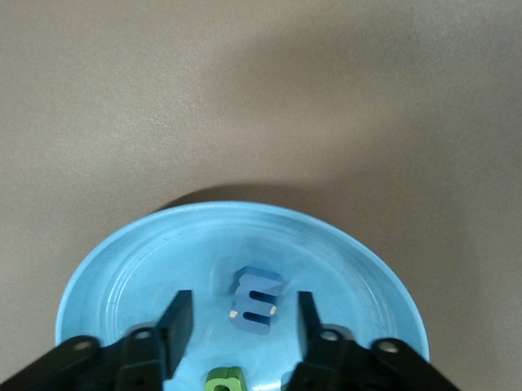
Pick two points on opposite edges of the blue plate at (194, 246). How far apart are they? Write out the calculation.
Actual size: about 17.1 cm
Edges: (63, 296), (410, 296)
Apparent size = 410 - 63 = 347 px
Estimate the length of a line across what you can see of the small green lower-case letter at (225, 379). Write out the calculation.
Actual size: about 2.3 cm
Edges: (206, 379), (243, 379)
Apparent size = 243 - 206 = 37 px
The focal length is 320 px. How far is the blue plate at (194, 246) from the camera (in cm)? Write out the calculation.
Distance from the camera = focal length * actual size / apparent size = 320 * 17.1 / 347 = 15.8 cm
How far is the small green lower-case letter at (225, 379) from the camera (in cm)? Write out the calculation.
Distance from the camera = focal length * actual size / apparent size = 320 * 2.3 / 37 = 19.9 cm
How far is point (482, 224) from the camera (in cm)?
16.3
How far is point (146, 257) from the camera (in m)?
0.173
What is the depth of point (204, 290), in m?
0.180
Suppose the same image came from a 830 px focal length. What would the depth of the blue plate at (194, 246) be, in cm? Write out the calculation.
Distance from the camera = focal length * actual size / apparent size = 830 * 17.1 / 347 = 40.9 cm
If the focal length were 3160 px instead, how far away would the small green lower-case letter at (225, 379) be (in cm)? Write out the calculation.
Distance from the camera = focal length * actual size / apparent size = 3160 * 2.3 / 37 = 196.4 cm
